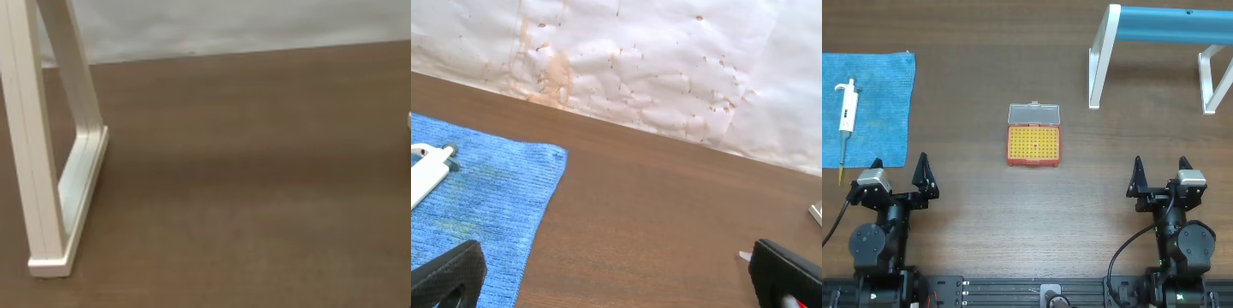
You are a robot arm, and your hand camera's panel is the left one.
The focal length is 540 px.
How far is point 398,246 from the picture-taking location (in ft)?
1.154

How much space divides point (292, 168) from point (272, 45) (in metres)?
0.241

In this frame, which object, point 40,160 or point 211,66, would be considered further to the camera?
point 211,66

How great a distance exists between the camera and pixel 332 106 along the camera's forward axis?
0.503 m

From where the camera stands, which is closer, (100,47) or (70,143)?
(70,143)

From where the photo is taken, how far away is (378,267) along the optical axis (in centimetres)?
33.8

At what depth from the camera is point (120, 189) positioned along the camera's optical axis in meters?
0.417

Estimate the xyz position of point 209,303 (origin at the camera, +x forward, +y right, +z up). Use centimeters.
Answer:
(32.0, 0.2, -8.7)

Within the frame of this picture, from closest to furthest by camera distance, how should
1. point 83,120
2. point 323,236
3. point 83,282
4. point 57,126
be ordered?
point 83,282
point 323,236
point 83,120
point 57,126

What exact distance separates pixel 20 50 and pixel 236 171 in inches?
7.71

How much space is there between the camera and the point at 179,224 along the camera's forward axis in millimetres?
380

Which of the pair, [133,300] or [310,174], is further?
[310,174]

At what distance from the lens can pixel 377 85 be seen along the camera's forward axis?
53.5 cm

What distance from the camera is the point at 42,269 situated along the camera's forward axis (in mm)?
340

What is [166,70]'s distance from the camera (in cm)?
59.2

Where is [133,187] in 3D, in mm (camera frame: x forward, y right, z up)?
(418, -56, -26)

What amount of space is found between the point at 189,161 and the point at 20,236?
0.144m

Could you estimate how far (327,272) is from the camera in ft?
1.102

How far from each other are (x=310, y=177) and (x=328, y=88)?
0.150 metres

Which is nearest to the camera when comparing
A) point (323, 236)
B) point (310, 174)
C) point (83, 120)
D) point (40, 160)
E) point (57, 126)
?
point (40, 160)

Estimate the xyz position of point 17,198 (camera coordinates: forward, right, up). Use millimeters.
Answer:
(416, -147, -34)

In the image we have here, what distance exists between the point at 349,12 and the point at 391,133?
205 millimetres

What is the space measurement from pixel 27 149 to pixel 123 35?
0.328 metres
